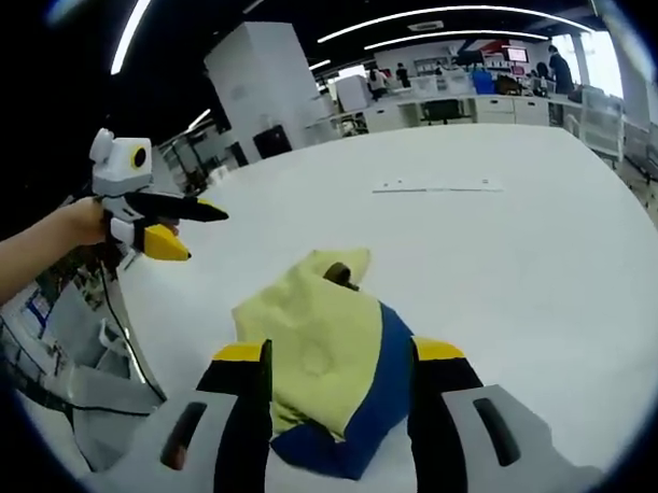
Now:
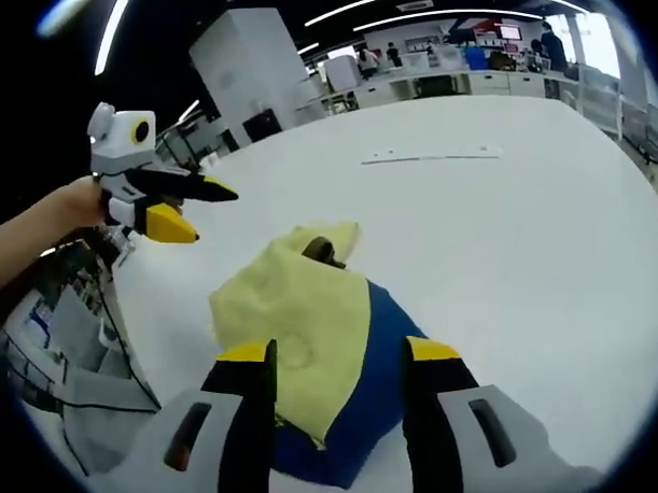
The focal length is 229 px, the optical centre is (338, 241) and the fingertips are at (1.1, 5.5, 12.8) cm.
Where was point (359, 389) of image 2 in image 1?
[373, 391]
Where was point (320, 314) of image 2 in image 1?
[338, 329]
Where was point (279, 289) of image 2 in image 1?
[303, 307]
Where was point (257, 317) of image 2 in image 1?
[283, 331]
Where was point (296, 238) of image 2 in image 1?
[317, 263]
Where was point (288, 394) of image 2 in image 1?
[311, 395]
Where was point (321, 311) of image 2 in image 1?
[339, 326]
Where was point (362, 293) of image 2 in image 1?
[374, 311]
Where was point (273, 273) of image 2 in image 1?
[297, 293]
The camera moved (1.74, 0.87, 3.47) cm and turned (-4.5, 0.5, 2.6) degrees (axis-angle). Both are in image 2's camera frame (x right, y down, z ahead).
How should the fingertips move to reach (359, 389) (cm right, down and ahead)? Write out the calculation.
In image 1: (373, 391)
Lens distortion: too large to triangulate
Estimated depth ≈ 13.1 cm
Right of the camera ≈ 1.4 cm
Down from the camera ≈ 10.0 cm
Offset = (right, down, depth) − fingertips = (1.4, 10.0, 13.1) − (1.1, 5.5, 12.8) = (0.3, 4.5, 0.3) cm
Is that point where the fingertips would close? no
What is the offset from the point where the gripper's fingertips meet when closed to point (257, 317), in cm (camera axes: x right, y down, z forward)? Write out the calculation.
In image 1: (283, 331)
Lens distortion: too large to triangulate
Estimated depth ≈ 18.1 cm
Right of the camera ≈ -6.9 cm
Down from the camera ≈ 6.5 cm
Offset = (right, down, depth) − fingertips = (-6.9, 6.5, 18.1) − (1.1, 5.5, 12.8) = (-8.0, 1.0, 5.3) cm
Is that point where the fingertips would close? no
